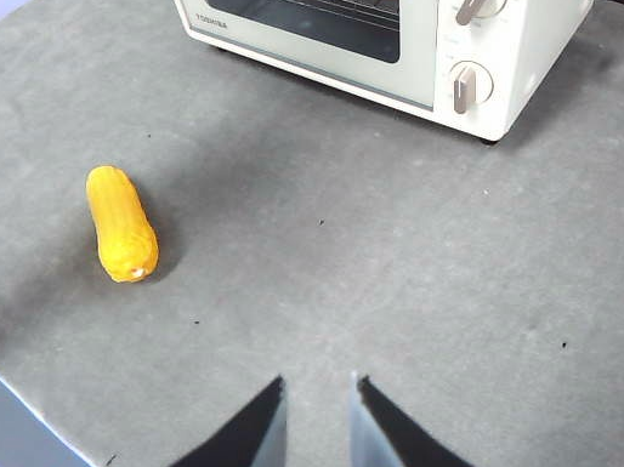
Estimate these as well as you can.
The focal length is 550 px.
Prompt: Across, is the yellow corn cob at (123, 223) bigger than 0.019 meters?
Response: Yep.

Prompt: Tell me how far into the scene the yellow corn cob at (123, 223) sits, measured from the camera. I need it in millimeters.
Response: Roughly 446 millimeters.

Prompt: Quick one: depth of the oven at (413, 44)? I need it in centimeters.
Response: Roughly 43.4 centimeters.

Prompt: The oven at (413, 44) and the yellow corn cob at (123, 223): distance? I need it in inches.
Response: Roughly 10.8 inches.

